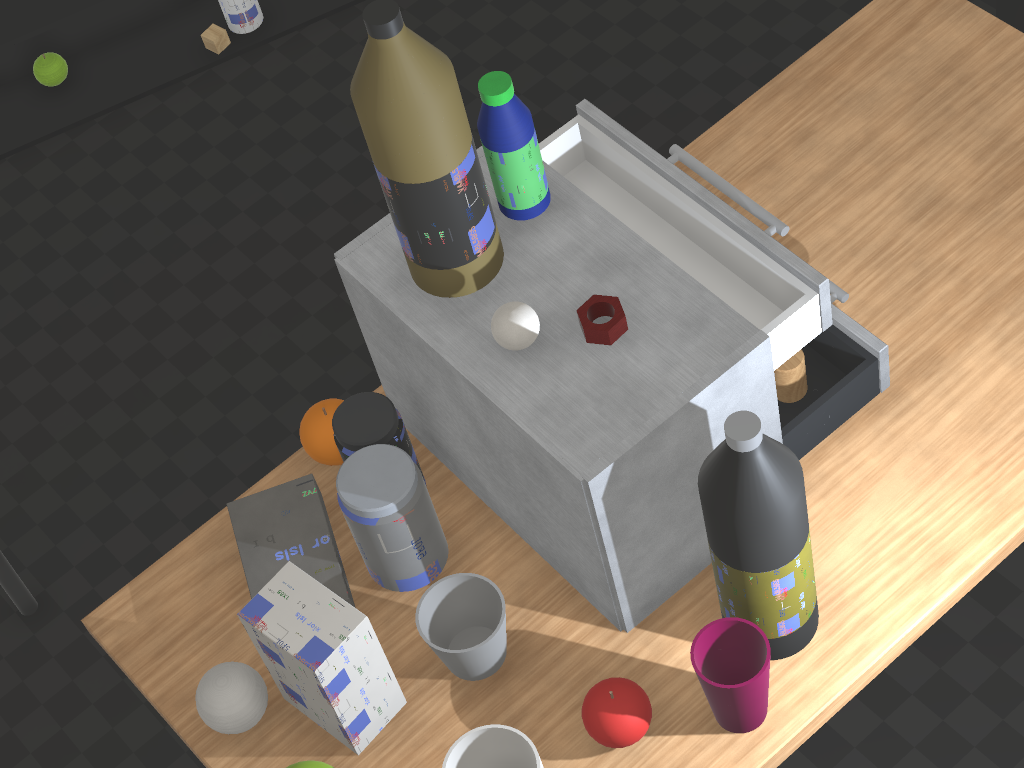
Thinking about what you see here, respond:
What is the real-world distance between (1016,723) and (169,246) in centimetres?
160.5

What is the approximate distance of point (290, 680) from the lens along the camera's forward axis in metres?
1.852

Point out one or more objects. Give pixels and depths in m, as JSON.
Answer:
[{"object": "bottle", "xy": [760, 534], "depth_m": 1.697}]

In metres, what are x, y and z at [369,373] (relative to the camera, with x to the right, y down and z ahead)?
(-0.223, -0.016, 3.217)

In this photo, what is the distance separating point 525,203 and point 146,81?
197.0 centimetres

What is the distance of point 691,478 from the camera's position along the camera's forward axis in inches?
71.66

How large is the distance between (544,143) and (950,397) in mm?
467

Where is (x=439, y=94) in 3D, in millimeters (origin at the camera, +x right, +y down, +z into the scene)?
(-59, -236, 1672)

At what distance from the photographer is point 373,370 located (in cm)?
321.9

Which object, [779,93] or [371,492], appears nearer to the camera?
[371,492]

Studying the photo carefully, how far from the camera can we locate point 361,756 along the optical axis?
1.883 m

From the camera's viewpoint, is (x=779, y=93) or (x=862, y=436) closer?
(x=862, y=436)

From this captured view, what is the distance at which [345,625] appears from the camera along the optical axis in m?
1.779

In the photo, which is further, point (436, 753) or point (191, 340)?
point (191, 340)

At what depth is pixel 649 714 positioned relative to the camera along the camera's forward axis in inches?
71.61

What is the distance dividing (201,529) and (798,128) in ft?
2.552

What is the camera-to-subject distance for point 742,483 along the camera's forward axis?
166.9 centimetres

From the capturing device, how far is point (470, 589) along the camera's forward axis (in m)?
1.902
